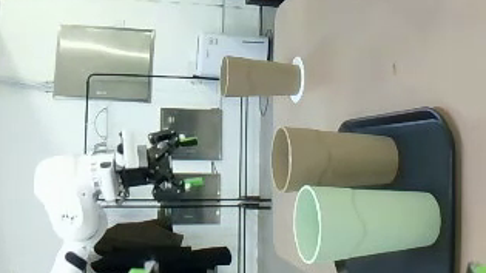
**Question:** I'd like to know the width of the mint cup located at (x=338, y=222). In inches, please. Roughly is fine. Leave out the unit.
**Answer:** 3

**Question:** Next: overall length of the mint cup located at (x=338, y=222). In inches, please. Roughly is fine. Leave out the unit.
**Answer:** 7

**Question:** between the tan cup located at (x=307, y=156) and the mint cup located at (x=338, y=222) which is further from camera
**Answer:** tan cup

